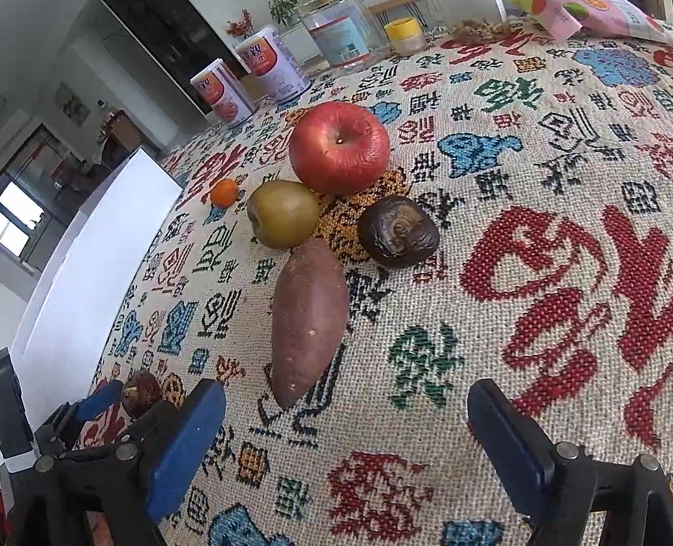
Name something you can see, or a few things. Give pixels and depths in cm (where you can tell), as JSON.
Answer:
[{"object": "wrinkled dark fruit", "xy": [399, 230], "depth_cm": 15.9}, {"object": "pear", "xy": [282, 213], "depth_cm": 19.9}, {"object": "sweet potato", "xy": [306, 309], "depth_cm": 14.6}, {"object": "snack bag", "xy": [590, 11]}, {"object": "apple", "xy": [341, 145], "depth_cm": 19.4}, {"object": "small yellow-lidded jar", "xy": [403, 35], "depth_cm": 33.2}]

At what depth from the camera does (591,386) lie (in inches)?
3.68

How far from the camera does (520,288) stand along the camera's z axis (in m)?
0.132

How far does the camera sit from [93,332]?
1.019 ft

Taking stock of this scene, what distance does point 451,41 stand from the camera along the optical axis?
33.0 cm

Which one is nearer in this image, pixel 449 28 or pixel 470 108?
pixel 470 108

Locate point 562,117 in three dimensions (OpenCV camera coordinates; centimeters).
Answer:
(15.7, -11.3, 17.2)

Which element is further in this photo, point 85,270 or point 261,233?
point 85,270

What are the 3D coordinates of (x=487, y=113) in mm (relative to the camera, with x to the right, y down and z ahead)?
(114, -124, 211)

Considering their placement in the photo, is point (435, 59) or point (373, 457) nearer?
point (373, 457)

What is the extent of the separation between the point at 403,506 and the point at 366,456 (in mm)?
28

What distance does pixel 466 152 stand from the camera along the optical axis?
20.0cm

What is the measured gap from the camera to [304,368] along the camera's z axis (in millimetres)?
140

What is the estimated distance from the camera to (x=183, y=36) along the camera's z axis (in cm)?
234.8

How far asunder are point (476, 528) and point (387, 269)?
13.5 cm

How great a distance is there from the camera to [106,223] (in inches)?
13.26

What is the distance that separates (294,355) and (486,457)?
9.2 cm

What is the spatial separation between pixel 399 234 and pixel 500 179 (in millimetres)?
68
